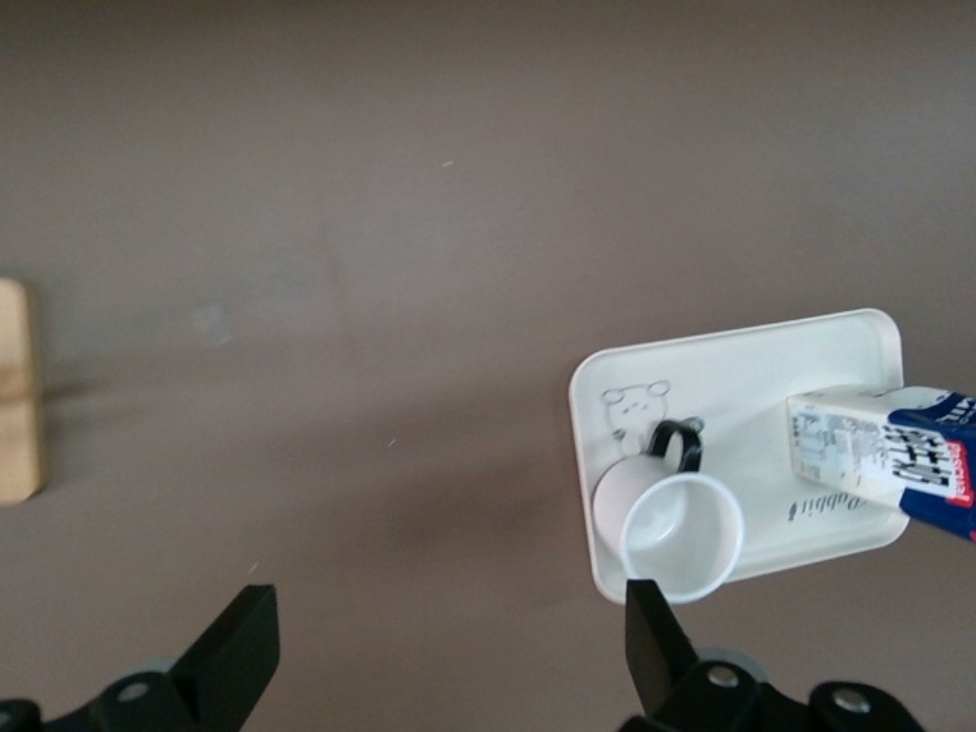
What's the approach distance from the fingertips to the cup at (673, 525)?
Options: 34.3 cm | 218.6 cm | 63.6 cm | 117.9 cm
34.3 cm
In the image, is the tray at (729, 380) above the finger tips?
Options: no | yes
yes
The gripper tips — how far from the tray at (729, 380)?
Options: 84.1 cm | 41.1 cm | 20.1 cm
41.1 cm
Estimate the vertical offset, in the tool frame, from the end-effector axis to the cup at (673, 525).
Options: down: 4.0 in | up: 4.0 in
down: 4.0 in
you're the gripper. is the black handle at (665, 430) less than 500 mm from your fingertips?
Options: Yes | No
Yes
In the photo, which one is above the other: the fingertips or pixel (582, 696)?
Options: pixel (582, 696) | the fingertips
the fingertips
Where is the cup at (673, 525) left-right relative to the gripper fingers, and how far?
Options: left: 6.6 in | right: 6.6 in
right: 6.6 in
